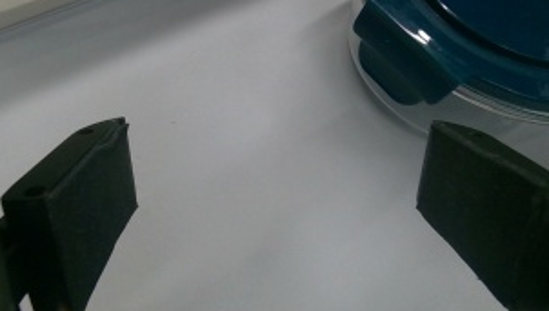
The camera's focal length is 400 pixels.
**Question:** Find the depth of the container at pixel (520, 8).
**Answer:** Around 16.9 centimeters.

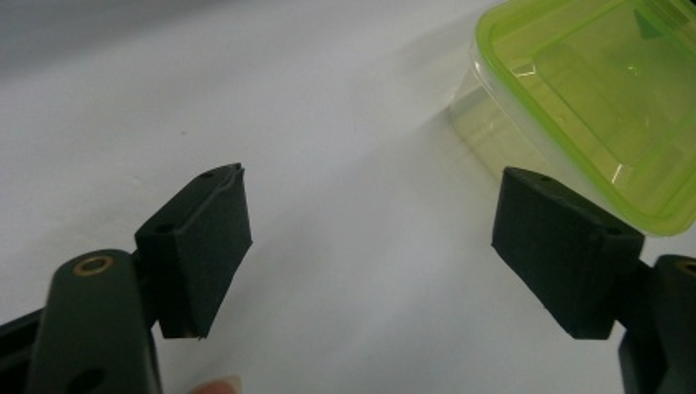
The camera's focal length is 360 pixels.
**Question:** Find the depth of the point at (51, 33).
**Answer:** Around 14.9 centimeters.

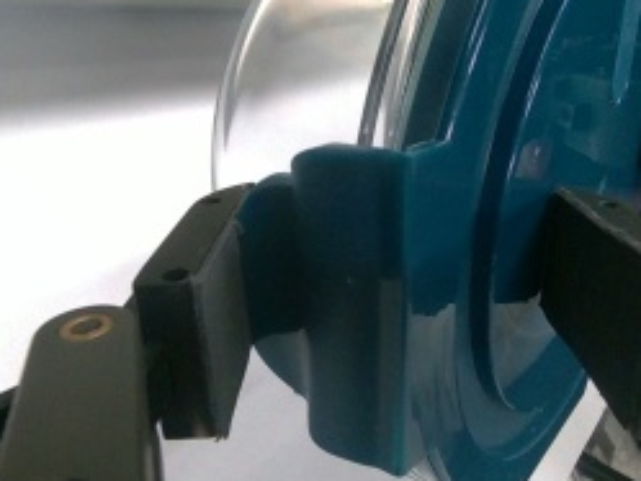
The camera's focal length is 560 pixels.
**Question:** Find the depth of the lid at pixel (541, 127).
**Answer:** Around 9.9 centimeters.

